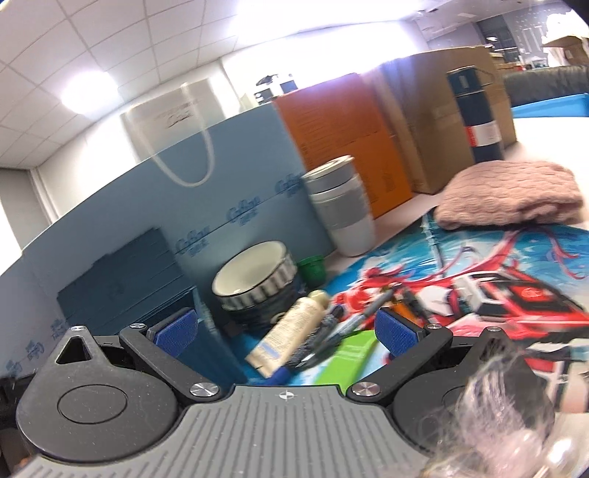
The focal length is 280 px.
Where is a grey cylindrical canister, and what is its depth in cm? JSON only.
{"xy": [334, 186], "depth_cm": 37.6}
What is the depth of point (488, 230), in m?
0.297
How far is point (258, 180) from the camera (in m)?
0.404
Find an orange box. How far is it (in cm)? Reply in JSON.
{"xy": [334, 118], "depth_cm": 46.0}
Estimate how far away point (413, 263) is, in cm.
33.1
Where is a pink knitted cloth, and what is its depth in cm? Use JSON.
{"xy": [497, 193], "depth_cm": 28.2}
